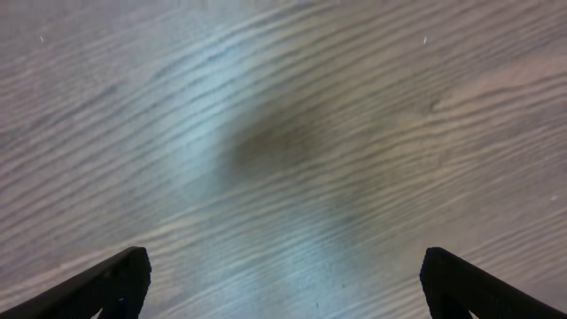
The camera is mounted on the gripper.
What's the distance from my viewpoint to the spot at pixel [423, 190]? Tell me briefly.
27.3 centimeters, roughly.
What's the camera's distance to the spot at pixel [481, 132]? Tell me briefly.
The spot at pixel [481, 132] sits about 26.5 centimeters away.
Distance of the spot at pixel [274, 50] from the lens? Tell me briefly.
That's 23.2 centimeters.
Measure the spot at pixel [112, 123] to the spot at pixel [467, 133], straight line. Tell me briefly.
Best guess: 31.1 centimeters.
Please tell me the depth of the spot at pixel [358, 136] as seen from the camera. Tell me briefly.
About 25.5 centimeters from the camera.
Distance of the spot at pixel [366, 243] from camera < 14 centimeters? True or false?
false
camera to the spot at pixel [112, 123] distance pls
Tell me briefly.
Its depth is about 23.2 centimeters.
